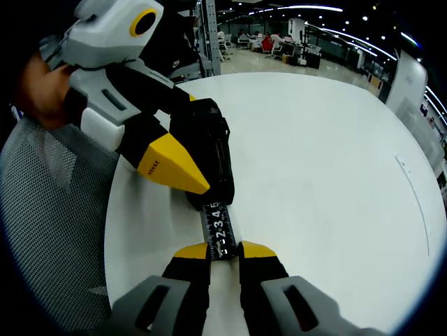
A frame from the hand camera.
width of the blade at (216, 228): 2.2 cm
